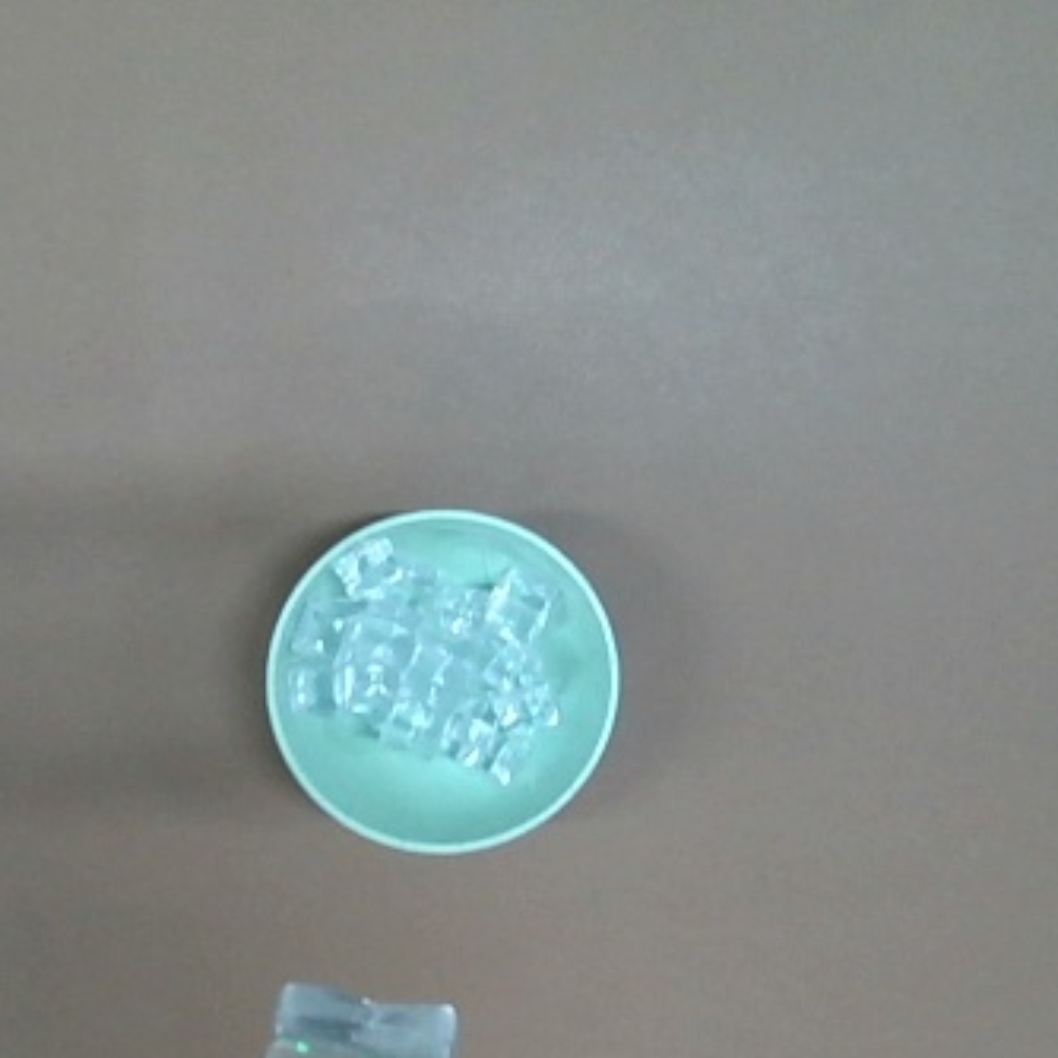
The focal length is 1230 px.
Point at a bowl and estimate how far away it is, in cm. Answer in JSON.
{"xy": [416, 806], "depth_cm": 50.5}
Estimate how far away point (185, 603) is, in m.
0.511
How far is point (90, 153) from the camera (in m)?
0.464
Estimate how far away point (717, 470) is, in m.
0.499
